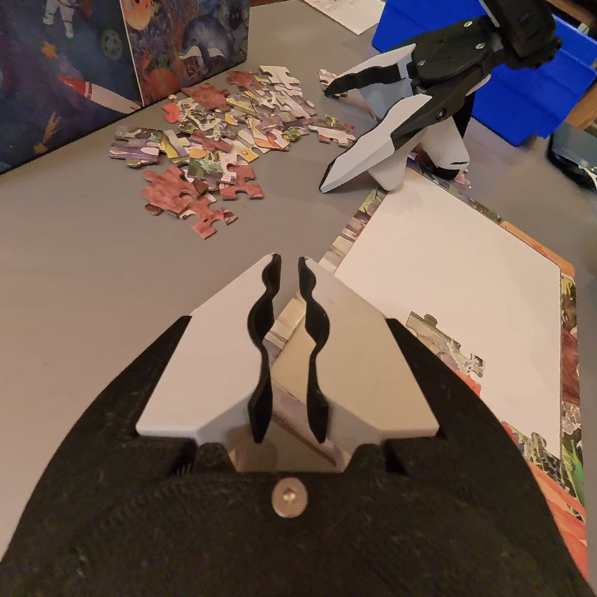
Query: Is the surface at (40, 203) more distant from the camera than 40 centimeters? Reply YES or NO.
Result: NO
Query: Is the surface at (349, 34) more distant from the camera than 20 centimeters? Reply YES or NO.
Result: YES
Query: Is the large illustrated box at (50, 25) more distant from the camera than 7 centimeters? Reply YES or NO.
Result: YES
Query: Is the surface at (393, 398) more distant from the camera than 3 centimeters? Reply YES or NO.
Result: YES
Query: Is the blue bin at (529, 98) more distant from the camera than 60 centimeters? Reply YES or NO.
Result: NO
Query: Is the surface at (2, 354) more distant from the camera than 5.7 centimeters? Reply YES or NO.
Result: YES
